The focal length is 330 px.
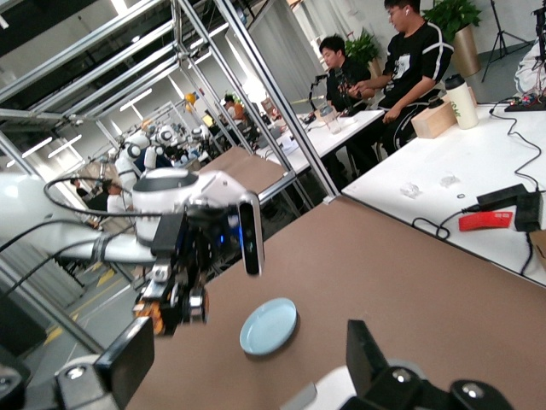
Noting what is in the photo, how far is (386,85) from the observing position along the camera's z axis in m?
2.67

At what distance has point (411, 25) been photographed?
2.43 metres

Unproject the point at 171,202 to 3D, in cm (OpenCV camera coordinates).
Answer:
(-15.2, -0.6, 48.5)

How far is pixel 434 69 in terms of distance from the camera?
235.9cm

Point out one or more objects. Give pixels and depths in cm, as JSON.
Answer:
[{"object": "blue plate", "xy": [269, 325], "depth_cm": 94.0}]

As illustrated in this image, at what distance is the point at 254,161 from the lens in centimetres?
290.5

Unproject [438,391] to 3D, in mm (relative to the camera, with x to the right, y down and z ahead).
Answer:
(52, 59, 104)

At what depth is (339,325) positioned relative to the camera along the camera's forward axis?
0.81 m

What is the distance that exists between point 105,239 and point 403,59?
8.418 feet

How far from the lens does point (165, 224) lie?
447 millimetres

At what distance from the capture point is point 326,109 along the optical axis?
2.22 metres

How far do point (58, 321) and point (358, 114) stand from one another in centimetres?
212.1

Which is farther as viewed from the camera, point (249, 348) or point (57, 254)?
point (249, 348)

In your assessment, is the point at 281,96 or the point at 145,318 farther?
the point at 281,96

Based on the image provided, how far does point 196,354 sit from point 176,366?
0.08 metres

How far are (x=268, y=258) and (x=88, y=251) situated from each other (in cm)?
81.7

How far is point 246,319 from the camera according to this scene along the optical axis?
98.4 centimetres

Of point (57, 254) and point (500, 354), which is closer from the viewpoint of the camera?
point (57, 254)
